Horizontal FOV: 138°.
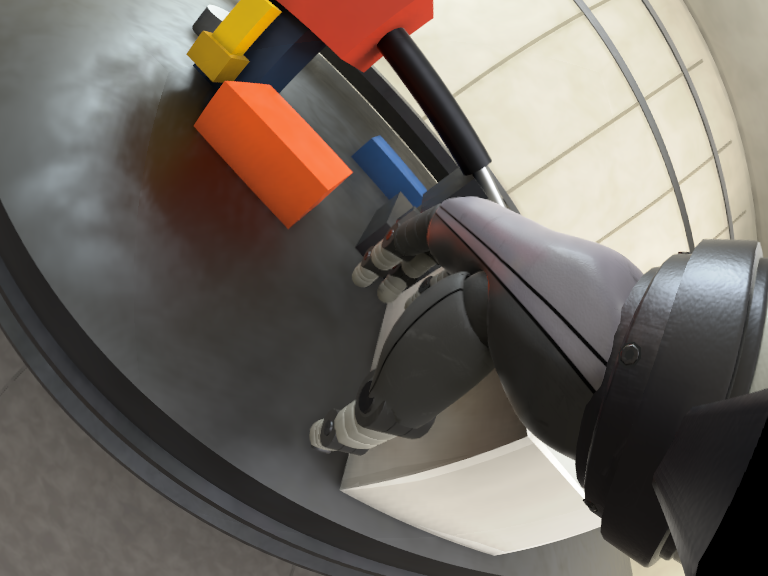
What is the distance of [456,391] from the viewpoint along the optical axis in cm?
8.2

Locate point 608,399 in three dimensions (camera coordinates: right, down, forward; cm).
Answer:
(3.4, 1.7, 3.8)

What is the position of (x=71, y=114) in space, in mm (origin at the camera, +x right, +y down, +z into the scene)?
(-206, -114, 114)

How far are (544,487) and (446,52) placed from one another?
2.069 metres

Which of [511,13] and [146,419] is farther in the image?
[511,13]

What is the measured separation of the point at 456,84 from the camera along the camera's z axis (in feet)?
5.289

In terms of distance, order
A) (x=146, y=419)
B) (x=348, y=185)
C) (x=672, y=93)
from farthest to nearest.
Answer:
1. (x=672, y=93)
2. (x=348, y=185)
3. (x=146, y=419)

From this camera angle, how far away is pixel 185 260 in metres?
0.157

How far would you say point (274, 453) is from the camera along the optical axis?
0.458 ft

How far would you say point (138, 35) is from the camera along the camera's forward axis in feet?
0.643

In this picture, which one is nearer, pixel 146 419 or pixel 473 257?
pixel 473 257

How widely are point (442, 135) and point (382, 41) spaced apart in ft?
0.385

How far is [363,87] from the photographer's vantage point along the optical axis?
912mm

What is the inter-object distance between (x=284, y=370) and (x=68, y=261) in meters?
0.134

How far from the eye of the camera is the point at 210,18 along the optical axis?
0.288 metres

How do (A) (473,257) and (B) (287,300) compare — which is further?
(B) (287,300)

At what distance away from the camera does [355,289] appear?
28.9cm

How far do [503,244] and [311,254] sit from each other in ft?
0.689

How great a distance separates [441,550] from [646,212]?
2.573 metres

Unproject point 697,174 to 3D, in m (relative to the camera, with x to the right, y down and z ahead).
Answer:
(2.407, -0.871, 1.482)

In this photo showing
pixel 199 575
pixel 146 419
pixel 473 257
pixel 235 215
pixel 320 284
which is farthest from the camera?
pixel 199 575

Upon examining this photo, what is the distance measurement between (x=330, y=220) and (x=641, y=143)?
2.366 m

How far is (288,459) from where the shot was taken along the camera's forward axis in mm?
144
